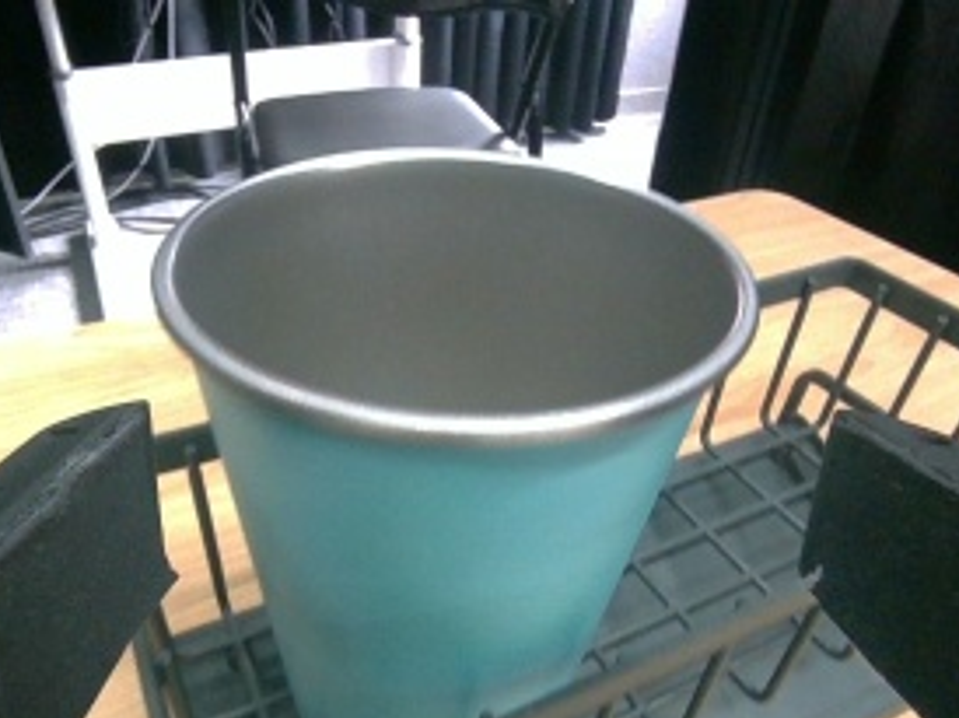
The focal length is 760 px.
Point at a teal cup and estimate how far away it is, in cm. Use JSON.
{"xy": [460, 320], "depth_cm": 15.8}
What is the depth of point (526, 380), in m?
0.157
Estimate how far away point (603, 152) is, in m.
2.249
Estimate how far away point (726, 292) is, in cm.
11.2
